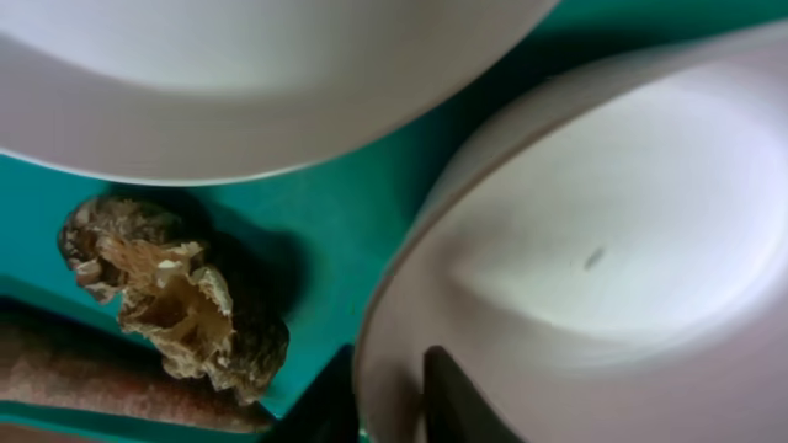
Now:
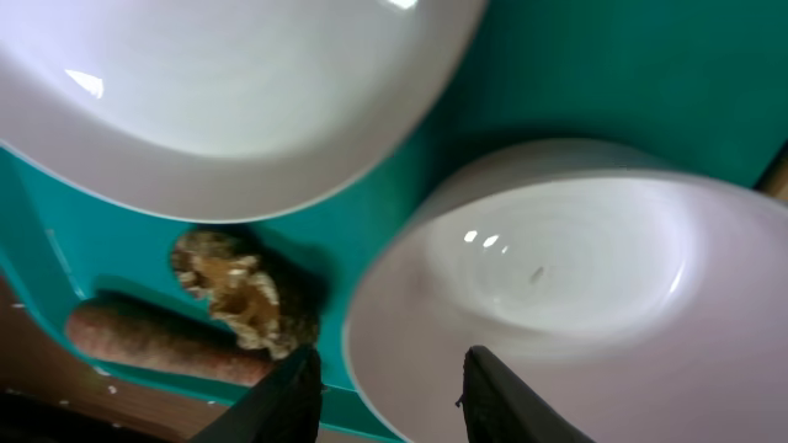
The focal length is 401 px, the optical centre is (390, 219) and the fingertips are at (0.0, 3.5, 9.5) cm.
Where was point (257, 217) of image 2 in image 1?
[213, 180]
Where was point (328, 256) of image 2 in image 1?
[305, 249]
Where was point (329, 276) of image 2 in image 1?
[303, 275]
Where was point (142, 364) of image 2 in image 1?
[5, 395]
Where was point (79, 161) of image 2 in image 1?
out of view
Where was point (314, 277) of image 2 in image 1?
[282, 276]
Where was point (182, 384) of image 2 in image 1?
[64, 420]
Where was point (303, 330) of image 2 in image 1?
[267, 353]
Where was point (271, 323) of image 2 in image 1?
[220, 341]
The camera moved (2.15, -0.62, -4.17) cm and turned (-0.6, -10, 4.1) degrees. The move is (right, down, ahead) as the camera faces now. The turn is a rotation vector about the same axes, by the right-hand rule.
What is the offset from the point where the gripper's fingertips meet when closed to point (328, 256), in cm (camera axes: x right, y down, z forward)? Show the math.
In image 1: (305, 249)
Lens distortion: small
Corrected for the turn = (305, 249) rotated by (0.6, 10, -4.1) degrees = (378, 248)
Shift in x = 378 - 328 = 50 px
Pixels from centre = 378 - 390 = -12 px
Depth = (focal length · move right - pixels from centre · move ahead) / shift = (401 · 2.15 - (-12) · (-4.17)) / 50 = (862.15 - 50.04) / 50 = 812.11 / 50 = 16.2 cm
Right of the camera = (x - centre x) · depth / focal length = (328 - 390) · 16.2 / 401 = -2.5 cm
Down from the camera = (y - centre y) · depth / focal length = (256 - 219) · 16.2 / 401 = 1.5 cm
Offset = (right, down, depth) - fingertips = (-2.5, 1.5, 16.2) - (0.0, 3.5, 9.5) = (-2.5, -2.0, 6.7) cm
Between the fingers? no
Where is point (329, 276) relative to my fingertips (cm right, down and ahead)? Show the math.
In image 1: (303, 275)
Lens distortion: small
Corrected for the turn = (303, 275) rotated by (0.6, 10, -4.1) degrees = (378, 273)
Shift in x = 378 - 329 = 49 px
Pixels from centre = 378 - 390 = -12 px
Depth = (focal length · move right - pixels from centre · move ahead) / shift = (401 · 2.15 - (-12) · (-4.17)) / 49 = (862.15 - 50.04) / 49 = 812.11 / 49 = 16.6 cm
Right of the camera = (x - centre x) · depth / focal length = (329 - 390) · 16.6 / 401 = -2.5 cm
Down from the camera = (y - centre y) · depth / focal length = (276 - 219) · 16.6 / 401 = 2.4 cm
Offset = (right, down, depth) - fingertips = (-2.5, 2.4, 16.6) - (0.0, 3.5, 9.5) = (-2.5, -1.1, 7.1) cm
Between the fingers? no
